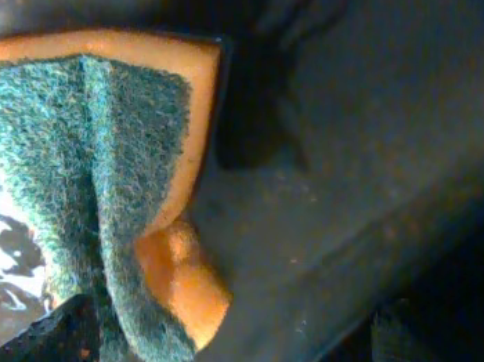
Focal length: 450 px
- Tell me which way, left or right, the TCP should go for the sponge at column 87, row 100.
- With respect to the fingers, the sponge at column 87, row 100 is located on the left.
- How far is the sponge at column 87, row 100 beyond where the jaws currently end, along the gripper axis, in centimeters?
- Along the gripper's pointing direction, the sponge at column 87, row 100 lies ahead of the fingertips by 1.9 cm.
